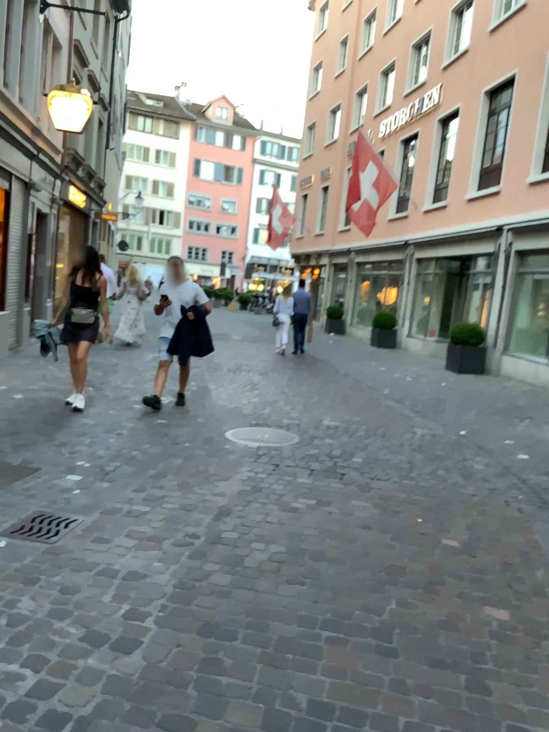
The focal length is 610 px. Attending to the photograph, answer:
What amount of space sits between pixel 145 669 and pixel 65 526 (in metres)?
1.35

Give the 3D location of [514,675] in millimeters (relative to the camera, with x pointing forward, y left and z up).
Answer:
(2334, -918, -1205)

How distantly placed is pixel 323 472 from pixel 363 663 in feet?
8.50

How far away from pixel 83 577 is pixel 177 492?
1296mm

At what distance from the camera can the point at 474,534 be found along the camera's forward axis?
12.2 feet

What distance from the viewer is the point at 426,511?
13.3ft

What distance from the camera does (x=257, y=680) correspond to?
2119mm

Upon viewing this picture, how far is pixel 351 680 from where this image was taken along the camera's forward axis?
7.13ft

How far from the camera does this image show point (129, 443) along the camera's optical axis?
4992mm

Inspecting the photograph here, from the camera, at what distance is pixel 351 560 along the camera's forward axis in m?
3.17

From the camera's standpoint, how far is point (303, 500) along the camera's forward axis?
4.07 m

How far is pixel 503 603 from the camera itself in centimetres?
290

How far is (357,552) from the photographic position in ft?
10.8

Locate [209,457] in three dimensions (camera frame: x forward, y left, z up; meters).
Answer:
(4.89, 0.52, -0.79)

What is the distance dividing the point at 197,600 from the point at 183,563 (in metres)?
0.36

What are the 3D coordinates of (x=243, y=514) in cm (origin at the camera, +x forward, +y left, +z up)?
(369, 18, -94)
